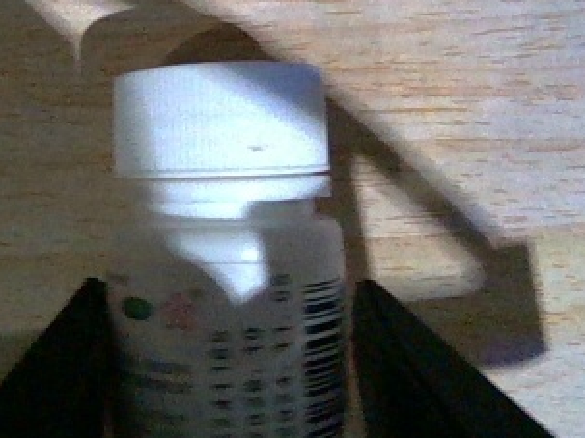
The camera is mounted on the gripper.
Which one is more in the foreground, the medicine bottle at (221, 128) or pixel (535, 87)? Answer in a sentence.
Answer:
The medicine bottle at (221, 128) is in front.
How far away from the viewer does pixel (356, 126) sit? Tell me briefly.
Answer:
Roughly 119 mm.
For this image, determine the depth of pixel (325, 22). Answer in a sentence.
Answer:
It's roughly 117 mm from the lens.
